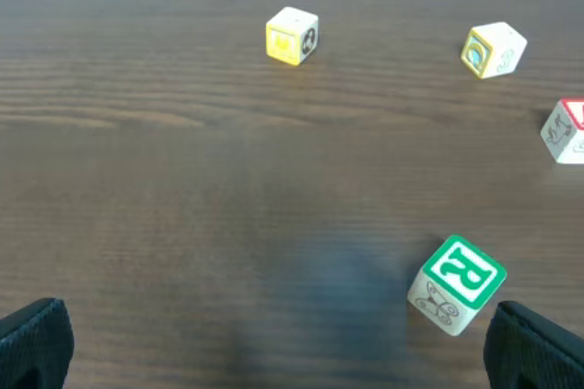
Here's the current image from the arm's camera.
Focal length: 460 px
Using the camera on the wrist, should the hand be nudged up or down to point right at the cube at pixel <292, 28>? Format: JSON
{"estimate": "up"}
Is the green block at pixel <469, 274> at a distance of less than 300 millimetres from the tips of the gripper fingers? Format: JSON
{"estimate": true}
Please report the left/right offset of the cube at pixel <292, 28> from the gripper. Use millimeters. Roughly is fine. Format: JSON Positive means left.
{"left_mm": -12}
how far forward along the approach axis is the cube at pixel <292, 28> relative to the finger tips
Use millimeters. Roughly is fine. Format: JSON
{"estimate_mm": 281}
